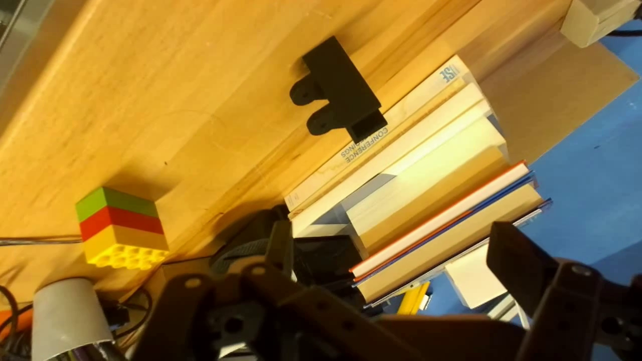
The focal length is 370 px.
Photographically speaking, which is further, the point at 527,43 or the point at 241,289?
the point at 527,43

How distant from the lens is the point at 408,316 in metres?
0.099

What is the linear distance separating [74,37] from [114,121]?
73 mm

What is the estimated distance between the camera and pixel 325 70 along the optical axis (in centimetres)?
29.0

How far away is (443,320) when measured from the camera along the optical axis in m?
0.096

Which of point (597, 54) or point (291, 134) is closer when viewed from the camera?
point (291, 134)

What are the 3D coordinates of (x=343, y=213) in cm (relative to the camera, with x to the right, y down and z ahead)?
(2.9, 4.3, 50.7)

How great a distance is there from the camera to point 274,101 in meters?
0.332

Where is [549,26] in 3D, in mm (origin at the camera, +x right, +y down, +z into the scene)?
(278, -192, 452)

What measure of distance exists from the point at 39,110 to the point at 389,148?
321 millimetres

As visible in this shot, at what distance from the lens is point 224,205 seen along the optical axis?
0.458m

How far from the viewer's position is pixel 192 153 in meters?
0.342

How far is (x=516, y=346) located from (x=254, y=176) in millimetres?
368

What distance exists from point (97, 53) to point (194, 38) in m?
0.058

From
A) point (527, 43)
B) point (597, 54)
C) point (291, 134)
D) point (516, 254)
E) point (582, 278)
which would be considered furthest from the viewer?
point (597, 54)

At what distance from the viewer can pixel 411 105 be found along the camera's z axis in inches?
16.68

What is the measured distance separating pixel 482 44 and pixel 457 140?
10.9 cm

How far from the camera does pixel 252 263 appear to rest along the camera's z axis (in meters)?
0.117

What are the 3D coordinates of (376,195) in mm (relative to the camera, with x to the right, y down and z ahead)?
(72, 17, 487)

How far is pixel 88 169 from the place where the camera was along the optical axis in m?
0.298

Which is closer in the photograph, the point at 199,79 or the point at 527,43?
the point at 199,79

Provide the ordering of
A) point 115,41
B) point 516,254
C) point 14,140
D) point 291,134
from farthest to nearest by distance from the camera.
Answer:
1. point 291,134
2. point 14,140
3. point 115,41
4. point 516,254

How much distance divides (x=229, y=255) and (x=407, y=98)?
33.3cm
